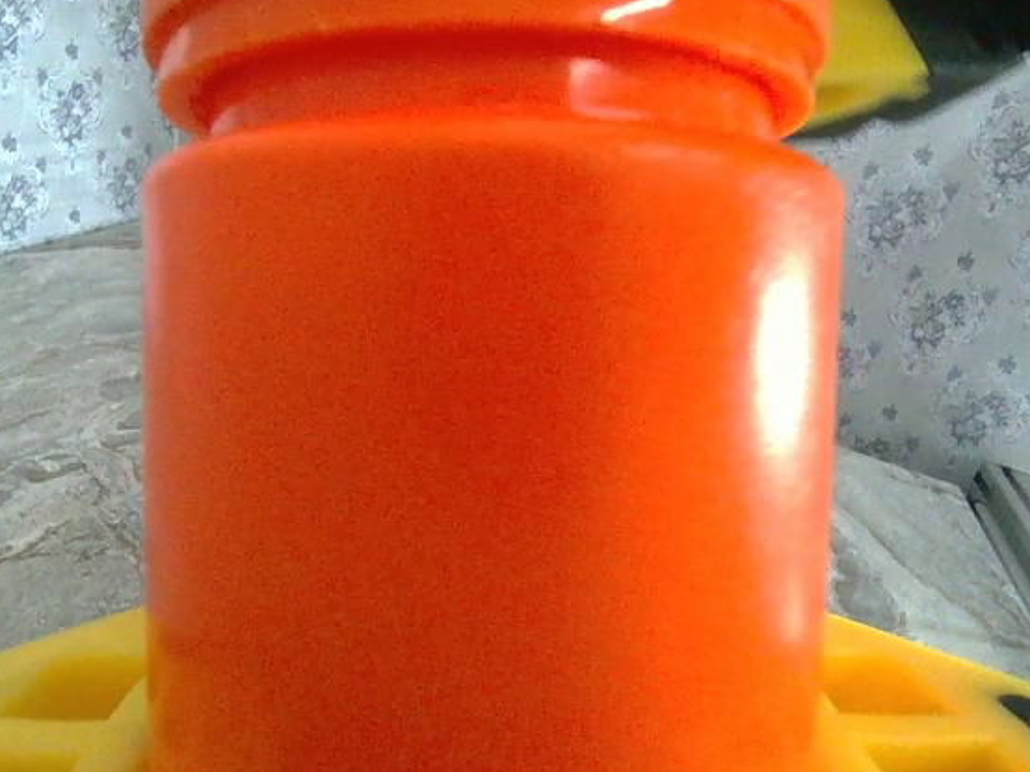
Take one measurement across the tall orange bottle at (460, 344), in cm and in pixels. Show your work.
Physical size ≈ 4.8 cm
Opposite edges: (147, 344), (833, 344)
Apparent size = 833 − 147 = 686 px
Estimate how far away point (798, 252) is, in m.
0.05
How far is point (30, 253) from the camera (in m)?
0.55
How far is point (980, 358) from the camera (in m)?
0.55
